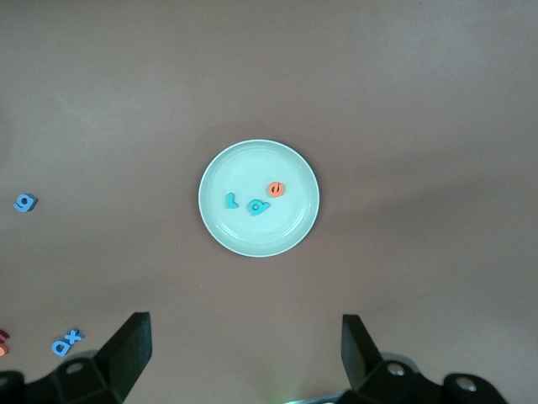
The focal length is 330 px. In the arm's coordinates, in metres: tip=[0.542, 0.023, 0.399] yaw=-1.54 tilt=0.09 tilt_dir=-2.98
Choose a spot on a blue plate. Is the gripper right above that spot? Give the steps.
Blue plate: pixel (255, 222)
Where the gripper would land: (259, 189)
Offset right in the image ≈ -0.009 m
Offset up in the image ≈ -0.058 m
Image right, in the arm's axes = (cos(yaw), sin(yaw)) = (cos(-1.54), sin(-1.54)) = (0.031, -1.000)
Image up, in the arm's axes = (-sin(yaw), cos(yaw)) = (1.000, 0.031)
Move = offset right × image right + offset up × image up = -0.009 × (0.031, -1.000) + (-0.058) × (1.000, 0.031) = (-0.058, 0.007) m
Goal = tip + move = (0.542, 0.023) + (-0.058, 0.007) = (0.484, 0.030) m
Length of the move = √((-0.058)² + 0.007²) = 0.058 m
Lined up (within 0.02 m)? 0.058 ≥ 0.02, so no
